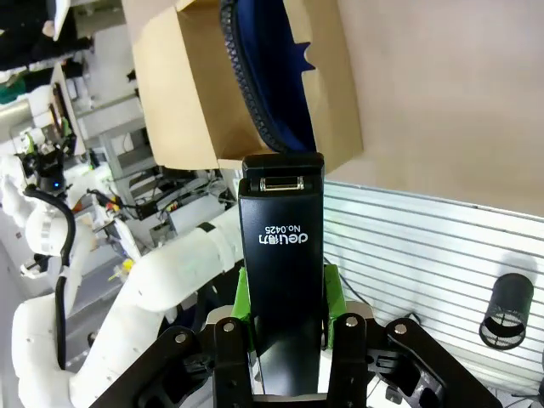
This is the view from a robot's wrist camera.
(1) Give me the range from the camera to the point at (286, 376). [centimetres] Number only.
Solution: 11.8
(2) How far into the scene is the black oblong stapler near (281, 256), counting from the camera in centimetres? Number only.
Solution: 10.2
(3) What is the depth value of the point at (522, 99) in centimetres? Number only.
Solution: 19.5
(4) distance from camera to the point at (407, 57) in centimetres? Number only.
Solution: 25.9
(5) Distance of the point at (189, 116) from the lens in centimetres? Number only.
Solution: 42.1
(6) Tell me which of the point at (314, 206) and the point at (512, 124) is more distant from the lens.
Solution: point at (512, 124)
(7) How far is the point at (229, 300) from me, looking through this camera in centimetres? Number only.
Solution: 232.6
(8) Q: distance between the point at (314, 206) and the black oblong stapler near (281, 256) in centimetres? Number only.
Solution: 2.0
